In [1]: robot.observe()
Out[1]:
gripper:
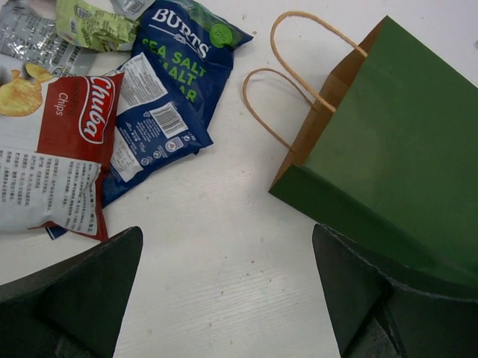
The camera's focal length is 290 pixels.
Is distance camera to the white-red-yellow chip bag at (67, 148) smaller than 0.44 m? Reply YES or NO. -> YES.
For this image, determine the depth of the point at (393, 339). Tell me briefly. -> The camera is 0.073 m from the point at (393, 339).
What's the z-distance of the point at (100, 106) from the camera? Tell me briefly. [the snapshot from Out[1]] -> I'd estimate 0.279 m.
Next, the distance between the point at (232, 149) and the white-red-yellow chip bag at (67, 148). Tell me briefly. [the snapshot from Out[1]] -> 0.184 m or so.
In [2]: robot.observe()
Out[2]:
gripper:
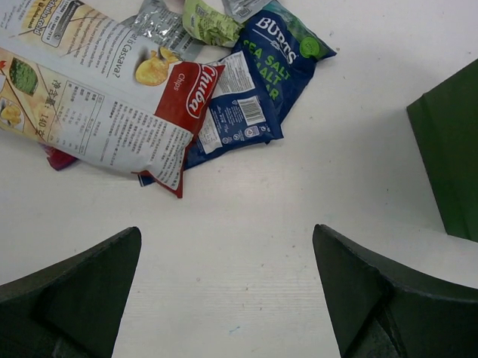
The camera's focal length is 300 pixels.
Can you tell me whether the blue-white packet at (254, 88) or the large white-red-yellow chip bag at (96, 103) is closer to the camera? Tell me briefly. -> The large white-red-yellow chip bag is closest.
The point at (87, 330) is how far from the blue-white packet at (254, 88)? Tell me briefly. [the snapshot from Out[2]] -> About 0.361 m apart.
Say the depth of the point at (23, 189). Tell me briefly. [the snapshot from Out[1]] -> That's 0.245 m.
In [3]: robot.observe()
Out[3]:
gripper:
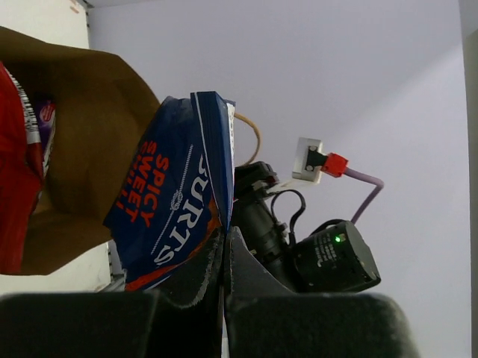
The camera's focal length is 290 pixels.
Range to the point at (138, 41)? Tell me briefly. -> It's 0.775 m away.
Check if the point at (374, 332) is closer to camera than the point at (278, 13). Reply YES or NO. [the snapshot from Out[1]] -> YES.
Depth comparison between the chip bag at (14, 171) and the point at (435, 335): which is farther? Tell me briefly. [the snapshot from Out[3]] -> I think the point at (435, 335).
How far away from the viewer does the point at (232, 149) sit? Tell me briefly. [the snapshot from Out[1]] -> 0.372 m.
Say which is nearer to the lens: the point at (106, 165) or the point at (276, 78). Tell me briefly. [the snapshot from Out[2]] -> I'd say the point at (106, 165).
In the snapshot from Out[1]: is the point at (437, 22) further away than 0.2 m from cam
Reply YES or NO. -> YES.
